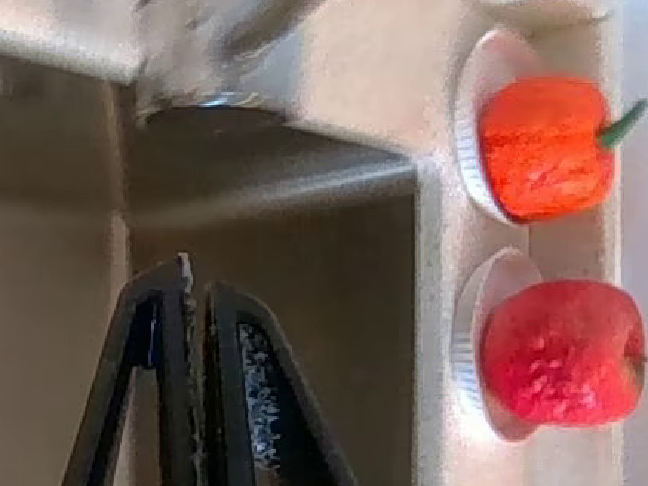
- How far off is the point at (577, 310) from whoever took this picture? Report lengths in inches. Digits only.
= 21.3
- How far off is the point at (5, 458) from whoever took this picture? Report lengths in inches. Digits only.
= 21.1
- How far off is the point at (101, 288) from whoever took this picture? Report lengths in inches. Digits only.
= 24.3
